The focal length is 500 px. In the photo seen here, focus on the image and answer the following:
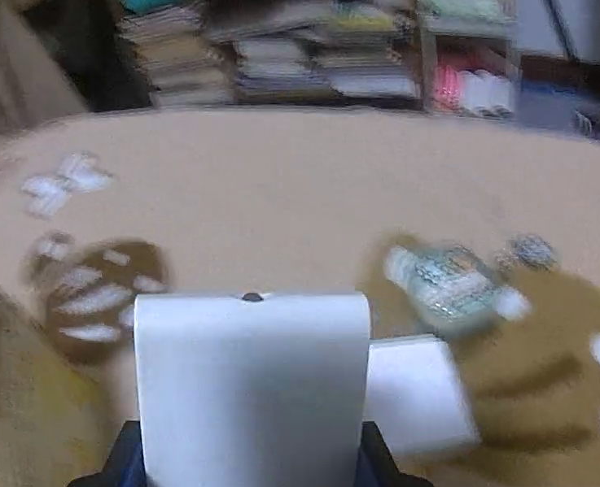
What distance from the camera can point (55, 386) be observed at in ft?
0.80

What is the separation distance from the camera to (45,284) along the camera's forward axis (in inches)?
14.74

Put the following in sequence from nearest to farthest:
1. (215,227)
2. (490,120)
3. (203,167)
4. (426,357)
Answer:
(426,357) < (215,227) < (203,167) < (490,120)

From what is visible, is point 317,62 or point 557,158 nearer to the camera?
point 557,158

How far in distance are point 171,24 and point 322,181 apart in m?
0.84

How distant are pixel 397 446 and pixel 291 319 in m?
0.16

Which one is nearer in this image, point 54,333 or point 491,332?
point 491,332

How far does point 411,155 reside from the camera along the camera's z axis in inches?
16.40

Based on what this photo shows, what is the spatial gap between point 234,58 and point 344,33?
0.902ft

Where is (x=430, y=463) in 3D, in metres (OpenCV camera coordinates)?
(0.073, 0.116, 0.246)

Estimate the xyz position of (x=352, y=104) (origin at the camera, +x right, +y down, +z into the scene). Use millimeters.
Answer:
(129, -337, 1180)

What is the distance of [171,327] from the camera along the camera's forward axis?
9.4cm

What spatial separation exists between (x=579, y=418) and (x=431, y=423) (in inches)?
3.67

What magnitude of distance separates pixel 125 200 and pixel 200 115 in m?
0.14

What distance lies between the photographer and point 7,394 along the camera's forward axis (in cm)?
18.7

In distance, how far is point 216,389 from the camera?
3.78 inches

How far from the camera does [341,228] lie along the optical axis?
36.8cm

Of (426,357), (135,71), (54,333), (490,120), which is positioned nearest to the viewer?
(426,357)

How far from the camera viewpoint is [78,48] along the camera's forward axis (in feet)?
3.86

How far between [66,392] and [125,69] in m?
1.17

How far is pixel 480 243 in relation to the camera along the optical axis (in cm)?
33.8

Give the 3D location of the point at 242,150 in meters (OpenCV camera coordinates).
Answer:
(-0.052, -0.087, 0.459)

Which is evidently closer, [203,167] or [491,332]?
[491,332]
